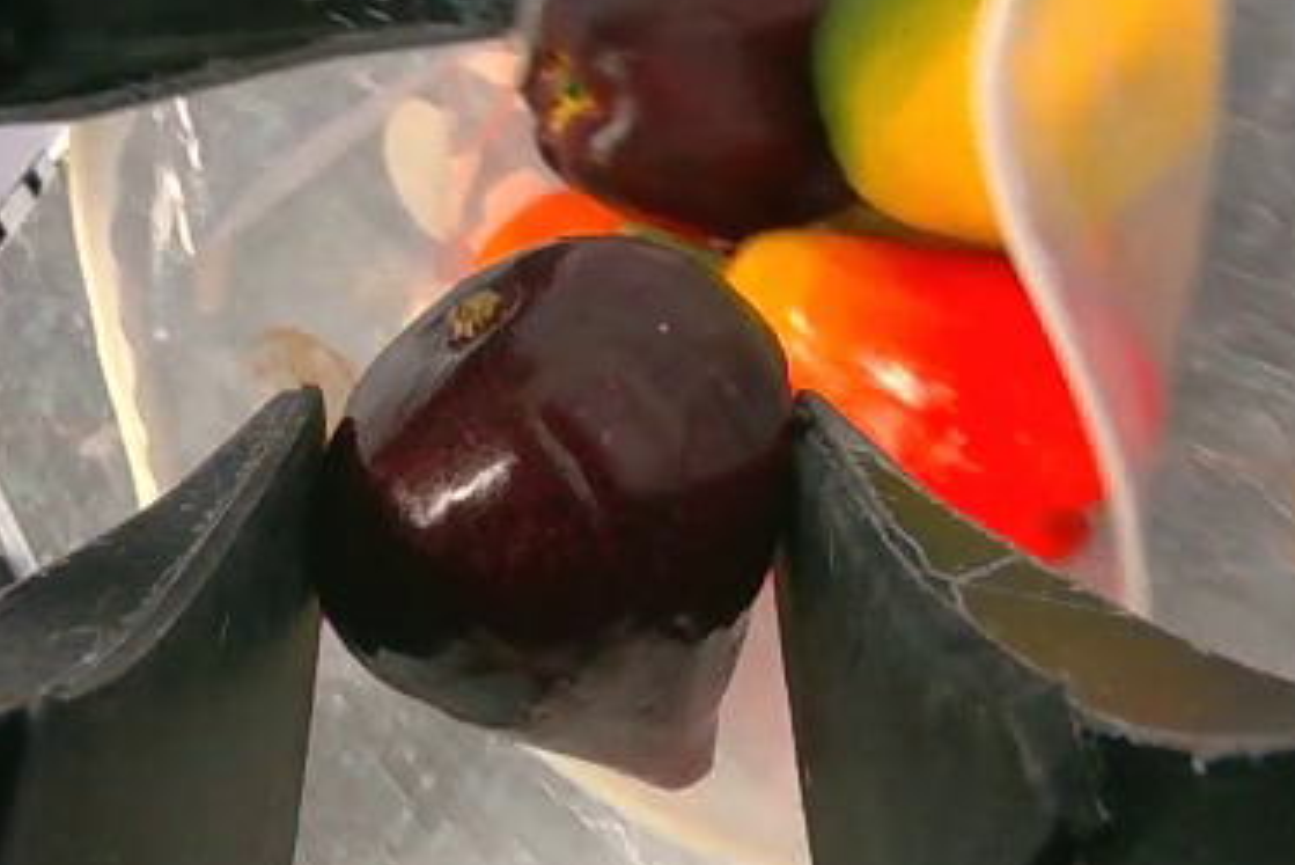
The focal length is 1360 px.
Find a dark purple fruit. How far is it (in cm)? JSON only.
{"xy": [557, 474], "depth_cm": 11.9}
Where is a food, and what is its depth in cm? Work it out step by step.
Pixel: (921, 338)
Endpoints: (784, 233), (1099, 479)
Size in the image = √((1099 - 784)² + (479 - 233)²) = 400 px
True size ≈ 7.0 cm
Distance = focal length × true size / size in the image = 1360 × 7.0 / 400 = 23.8 cm
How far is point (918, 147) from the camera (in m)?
0.23
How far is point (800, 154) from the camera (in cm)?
27.8
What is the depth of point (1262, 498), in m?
0.30
